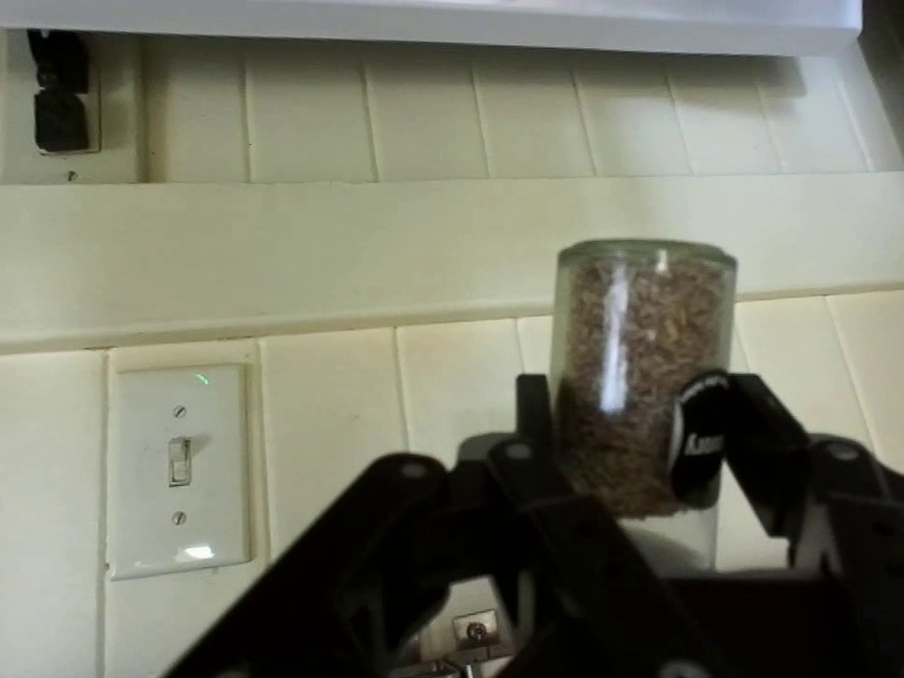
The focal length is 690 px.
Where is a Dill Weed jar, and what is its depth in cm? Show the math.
Pixel: (642, 307)
Edge pixels: (628, 517), (648, 240)
Apparent span = √((648 - 628)² + (517 - 240)²) = 278 px
True span ≈ 6.1 cm
Distance from the camera = focal length · true span / apparent span = 690 · 6.1 / 278 = 15.1 cm
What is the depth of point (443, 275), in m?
0.454
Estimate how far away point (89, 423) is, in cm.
38.5
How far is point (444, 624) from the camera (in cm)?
39.2
